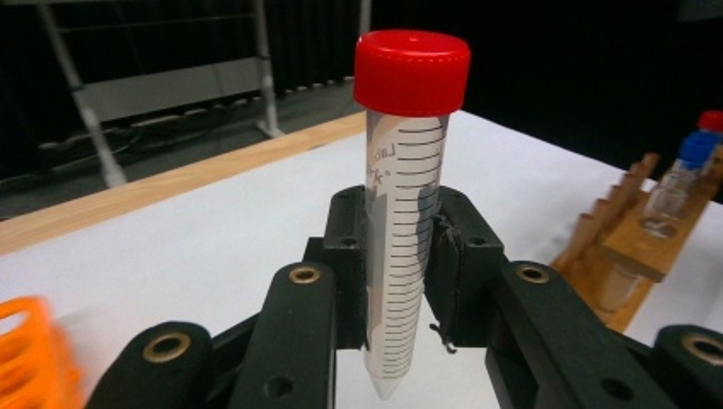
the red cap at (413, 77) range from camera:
60 millimetres
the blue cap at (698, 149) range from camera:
256 millimetres
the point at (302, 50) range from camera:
2338 millimetres
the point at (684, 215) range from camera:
256 millimetres
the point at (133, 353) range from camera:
55 millimetres
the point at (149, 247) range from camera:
337 millimetres
